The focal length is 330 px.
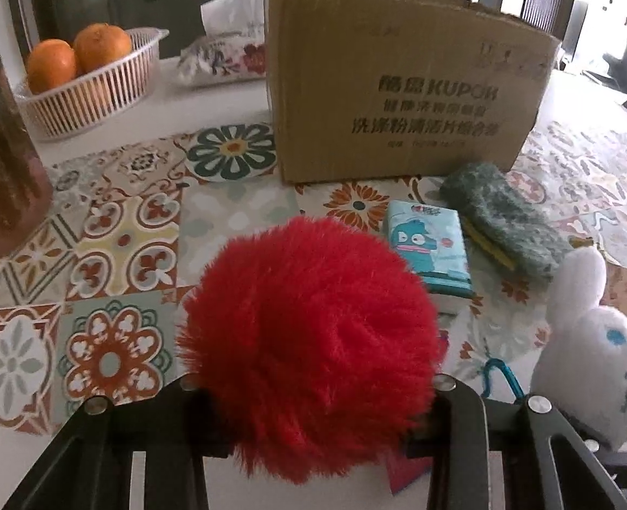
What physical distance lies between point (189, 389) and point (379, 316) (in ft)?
0.177

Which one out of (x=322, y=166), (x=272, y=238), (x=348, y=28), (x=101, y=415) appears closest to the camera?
(x=101, y=415)

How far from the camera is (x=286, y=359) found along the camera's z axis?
74 millimetres

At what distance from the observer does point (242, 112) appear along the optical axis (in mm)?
346

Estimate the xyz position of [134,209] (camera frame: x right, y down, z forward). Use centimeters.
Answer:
(-15.1, -3.7, 24.9)

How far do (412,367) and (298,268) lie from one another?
3.9cm

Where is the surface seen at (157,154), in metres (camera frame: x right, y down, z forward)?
(-0.156, -0.099, 0.296)

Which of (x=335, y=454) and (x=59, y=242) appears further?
(x=59, y=242)

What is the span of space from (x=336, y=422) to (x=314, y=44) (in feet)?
0.618

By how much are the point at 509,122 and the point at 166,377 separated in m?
0.318

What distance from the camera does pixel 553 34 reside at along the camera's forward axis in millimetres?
1928

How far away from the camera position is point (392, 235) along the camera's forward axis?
7.97 inches

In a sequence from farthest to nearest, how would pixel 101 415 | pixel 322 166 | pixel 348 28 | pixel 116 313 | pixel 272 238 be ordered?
pixel 322 166
pixel 116 313
pixel 348 28
pixel 272 238
pixel 101 415

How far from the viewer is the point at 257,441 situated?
0.068 metres

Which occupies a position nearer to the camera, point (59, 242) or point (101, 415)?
point (101, 415)

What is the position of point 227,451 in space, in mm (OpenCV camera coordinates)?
(-22, 50, 71)

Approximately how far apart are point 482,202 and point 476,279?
0.060m

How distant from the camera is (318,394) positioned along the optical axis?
6.9cm

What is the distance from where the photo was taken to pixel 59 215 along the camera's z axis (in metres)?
0.242

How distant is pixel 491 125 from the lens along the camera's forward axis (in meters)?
0.233

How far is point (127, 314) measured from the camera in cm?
19.0

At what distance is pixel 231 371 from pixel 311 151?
0.623ft

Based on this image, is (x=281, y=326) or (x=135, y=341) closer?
(x=281, y=326)
